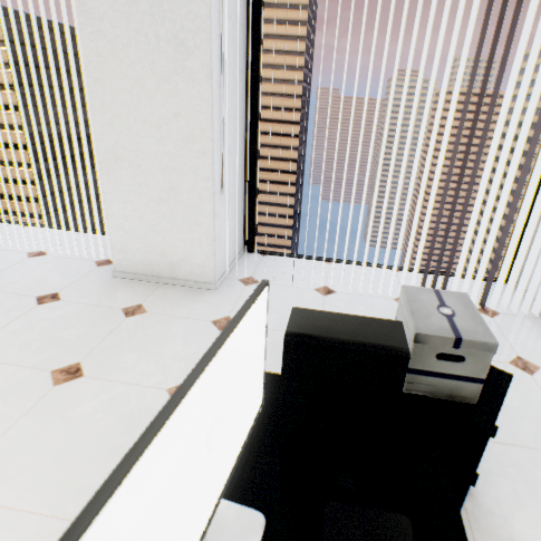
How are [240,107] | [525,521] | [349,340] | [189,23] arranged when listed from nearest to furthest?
[349,340] < [525,521] < [189,23] < [240,107]

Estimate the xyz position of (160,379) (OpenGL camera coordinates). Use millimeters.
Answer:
(-670, -673, -2290)

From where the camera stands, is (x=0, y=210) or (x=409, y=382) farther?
(x=0, y=210)

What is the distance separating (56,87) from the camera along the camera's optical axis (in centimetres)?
6615

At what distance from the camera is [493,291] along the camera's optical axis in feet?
11.5

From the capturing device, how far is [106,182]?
123 inches

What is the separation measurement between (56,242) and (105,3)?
2.59 meters

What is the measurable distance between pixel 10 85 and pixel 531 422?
7650 centimetres

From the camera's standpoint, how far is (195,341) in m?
2.64

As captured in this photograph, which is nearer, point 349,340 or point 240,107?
point 349,340

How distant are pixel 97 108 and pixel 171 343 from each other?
6.28 ft

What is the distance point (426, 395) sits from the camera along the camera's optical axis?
1310 millimetres

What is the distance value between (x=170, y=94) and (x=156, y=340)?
1.83 metres

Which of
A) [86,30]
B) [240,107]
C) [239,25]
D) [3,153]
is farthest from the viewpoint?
[3,153]

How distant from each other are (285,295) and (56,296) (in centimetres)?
193

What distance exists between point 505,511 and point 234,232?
9.77ft

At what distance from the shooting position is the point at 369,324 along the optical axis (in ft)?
3.07

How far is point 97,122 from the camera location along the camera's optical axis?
9.56ft

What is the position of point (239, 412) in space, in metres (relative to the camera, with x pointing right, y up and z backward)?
(-0.06, -0.28, -0.72)

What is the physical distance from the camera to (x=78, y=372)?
2.34 metres

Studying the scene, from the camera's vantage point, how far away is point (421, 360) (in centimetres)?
125

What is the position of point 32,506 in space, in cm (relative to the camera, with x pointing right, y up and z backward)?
(-98, -99, -161)

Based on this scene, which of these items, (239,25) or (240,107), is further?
(240,107)
